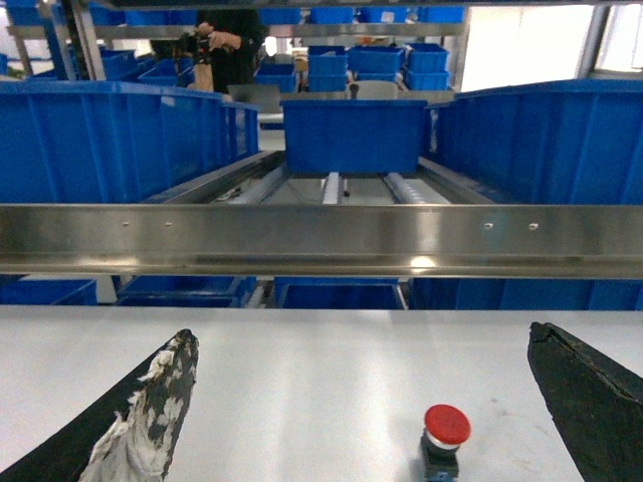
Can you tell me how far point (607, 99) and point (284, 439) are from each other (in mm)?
532

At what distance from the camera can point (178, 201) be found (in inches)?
22.67

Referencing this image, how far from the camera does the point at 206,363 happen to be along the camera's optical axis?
0.507m

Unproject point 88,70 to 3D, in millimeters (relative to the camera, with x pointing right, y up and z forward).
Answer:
(-665, 497, 1113)

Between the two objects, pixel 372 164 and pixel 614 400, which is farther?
pixel 372 164

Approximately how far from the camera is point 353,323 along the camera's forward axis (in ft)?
1.888

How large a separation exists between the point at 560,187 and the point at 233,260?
1.429 feet

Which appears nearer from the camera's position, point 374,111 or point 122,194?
point 122,194

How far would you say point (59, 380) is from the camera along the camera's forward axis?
1.586 ft

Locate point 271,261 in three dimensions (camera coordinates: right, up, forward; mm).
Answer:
(-77, -15, 537)

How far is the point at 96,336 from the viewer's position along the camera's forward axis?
555 millimetres

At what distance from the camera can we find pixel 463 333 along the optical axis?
555 millimetres

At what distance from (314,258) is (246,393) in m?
0.184

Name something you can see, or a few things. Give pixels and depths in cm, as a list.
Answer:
- red button (444, 437): 32.8 cm

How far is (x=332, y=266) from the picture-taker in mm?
536

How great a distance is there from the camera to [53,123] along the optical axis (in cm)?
49.4

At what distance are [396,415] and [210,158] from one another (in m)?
0.640

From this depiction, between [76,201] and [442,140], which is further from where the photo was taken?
[442,140]
